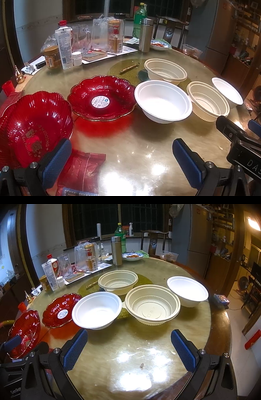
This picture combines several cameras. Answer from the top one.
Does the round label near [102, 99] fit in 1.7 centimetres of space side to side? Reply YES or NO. NO
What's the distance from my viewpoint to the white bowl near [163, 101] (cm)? 28.7
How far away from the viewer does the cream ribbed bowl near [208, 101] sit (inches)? 12.1
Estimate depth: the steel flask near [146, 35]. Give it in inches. 21.0
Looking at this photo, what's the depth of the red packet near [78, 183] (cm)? 15.7
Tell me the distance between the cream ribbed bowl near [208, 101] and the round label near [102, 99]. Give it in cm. 32.1
